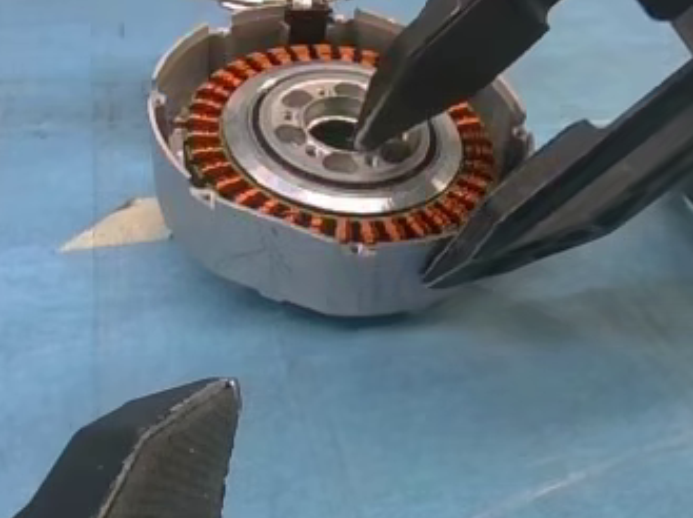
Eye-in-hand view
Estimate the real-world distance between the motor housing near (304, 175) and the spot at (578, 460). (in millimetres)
86 millimetres.
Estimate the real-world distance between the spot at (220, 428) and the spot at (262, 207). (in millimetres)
91 millimetres.
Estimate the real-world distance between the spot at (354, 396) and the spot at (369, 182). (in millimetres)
50 millimetres.
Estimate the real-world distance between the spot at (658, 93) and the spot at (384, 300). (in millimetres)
73 millimetres.
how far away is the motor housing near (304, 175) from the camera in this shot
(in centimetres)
19.0 centimetres.
